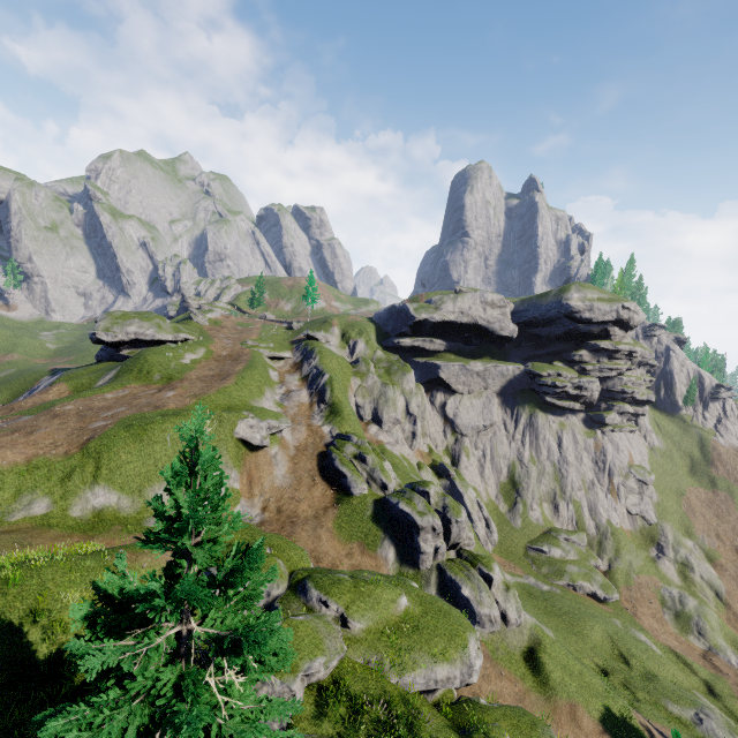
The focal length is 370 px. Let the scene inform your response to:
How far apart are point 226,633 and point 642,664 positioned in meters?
49.7

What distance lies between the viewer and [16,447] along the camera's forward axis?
2830cm

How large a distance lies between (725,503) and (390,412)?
62.6 metres

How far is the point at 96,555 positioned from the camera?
1920cm

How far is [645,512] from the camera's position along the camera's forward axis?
61.4 m

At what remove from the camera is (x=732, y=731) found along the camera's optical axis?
31531 mm

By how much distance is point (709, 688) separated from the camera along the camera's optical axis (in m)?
39.5

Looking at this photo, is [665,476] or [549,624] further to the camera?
[665,476]

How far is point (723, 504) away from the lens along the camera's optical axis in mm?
64812

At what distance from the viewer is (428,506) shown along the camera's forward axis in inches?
1224

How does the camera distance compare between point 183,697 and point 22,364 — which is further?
point 22,364

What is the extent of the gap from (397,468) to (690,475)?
6107cm

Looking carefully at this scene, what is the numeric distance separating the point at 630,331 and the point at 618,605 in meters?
46.3

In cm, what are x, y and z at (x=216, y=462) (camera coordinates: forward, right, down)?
(835, -346, 213)

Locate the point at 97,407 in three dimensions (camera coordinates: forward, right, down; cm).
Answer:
(3531, -2599, 370)

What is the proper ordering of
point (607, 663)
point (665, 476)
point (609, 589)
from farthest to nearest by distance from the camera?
point (665, 476)
point (609, 589)
point (607, 663)

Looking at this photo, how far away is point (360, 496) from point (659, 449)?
67145mm

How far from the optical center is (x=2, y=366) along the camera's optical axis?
6762 cm

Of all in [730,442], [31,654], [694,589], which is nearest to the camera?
[31,654]

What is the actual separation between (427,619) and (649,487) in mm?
63897

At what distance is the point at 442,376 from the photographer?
214 feet

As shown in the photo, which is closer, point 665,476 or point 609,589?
point 609,589

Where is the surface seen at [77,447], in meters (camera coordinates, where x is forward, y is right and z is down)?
(29.55, -23.31, 6.32)
